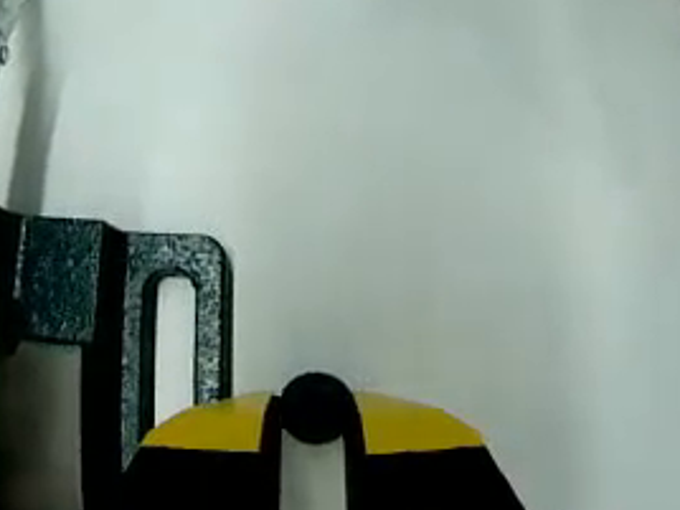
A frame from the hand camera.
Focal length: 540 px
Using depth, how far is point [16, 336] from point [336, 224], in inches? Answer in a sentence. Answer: Point [336, 224] lies at a distance from point [16, 336] of about 3.4 in.
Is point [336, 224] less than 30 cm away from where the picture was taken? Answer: Yes
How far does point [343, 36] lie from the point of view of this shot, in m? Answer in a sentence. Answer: Relative to the camera, point [343, 36] sits at a depth of 0.155 m.
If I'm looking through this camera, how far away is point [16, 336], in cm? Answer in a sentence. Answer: The distance between the lens and point [16, 336] is 10.7 cm.
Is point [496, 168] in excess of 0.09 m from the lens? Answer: Yes
